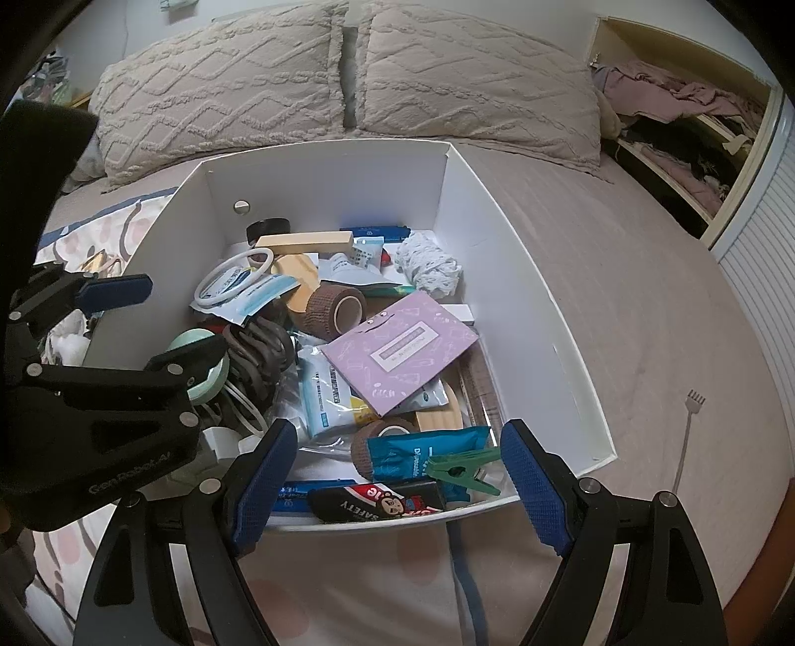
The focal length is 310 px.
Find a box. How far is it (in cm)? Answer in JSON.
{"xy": [346, 182], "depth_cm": 28.3}
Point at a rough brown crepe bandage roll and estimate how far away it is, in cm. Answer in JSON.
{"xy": [335, 308], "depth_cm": 20.7}
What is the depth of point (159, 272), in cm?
17.7
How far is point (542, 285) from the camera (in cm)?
15.1
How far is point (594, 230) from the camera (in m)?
0.428
